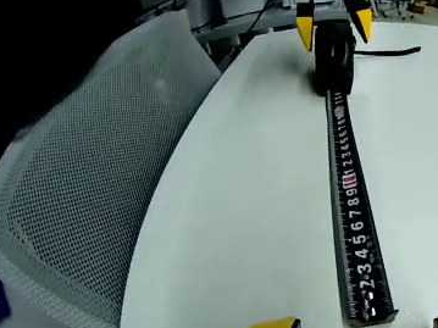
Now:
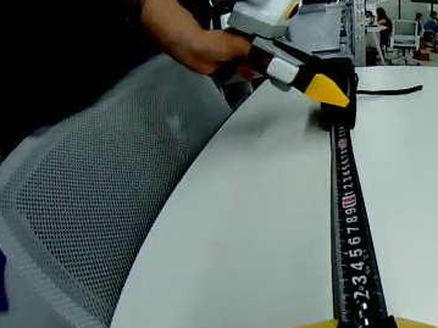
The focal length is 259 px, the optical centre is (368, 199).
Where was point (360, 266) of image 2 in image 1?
[364, 254]
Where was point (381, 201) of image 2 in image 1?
[381, 180]
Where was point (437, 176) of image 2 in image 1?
[437, 152]
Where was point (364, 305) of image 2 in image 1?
[370, 295]
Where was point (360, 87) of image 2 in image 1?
[357, 48]
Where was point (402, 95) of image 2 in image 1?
[400, 57]
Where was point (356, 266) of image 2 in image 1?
[361, 254]
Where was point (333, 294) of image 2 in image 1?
[339, 284]
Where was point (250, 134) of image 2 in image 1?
[241, 100]
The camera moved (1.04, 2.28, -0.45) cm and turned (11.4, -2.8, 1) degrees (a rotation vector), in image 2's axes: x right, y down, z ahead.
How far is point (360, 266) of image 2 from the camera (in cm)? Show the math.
Same point in image 1: (364, 254)
Lens distortion: small
With the camera's turn undone = (364, 254) rotated by (-11.4, 2.8, -1) degrees = (378, 311)
Disparity in y = 311 - 266 = 45 px
Pixels from centre = 311 - 199 = 112 px
Depth = (focal length * move down - pixels from centre * move ahead) / disparity = (259 * 2.28 - 112 * (-0.45)) / 45 = (590.52 - (-50.4)) / 45 = 640.92 / 45 = 14.2 cm
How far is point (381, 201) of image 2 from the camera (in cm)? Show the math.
Same point in image 1: (381, 180)
Lens distortion: small
With the camera's turn undone = (381, 180) rotated by (-11.4, 2.8, -1) degrees = (394, 231)
Disparity in y = 231 - 201 = 30 px
Pixels from centre = 231 - 199 = 32 px
Depth = (focal length * move down - pixels from centre * move ahead) / disparity = (259 * 2.28 - 32 * (-0.45)) / 30 = (590.52 - (-14.4)) / 30 = 604.92 / 30 = 20.2 cm
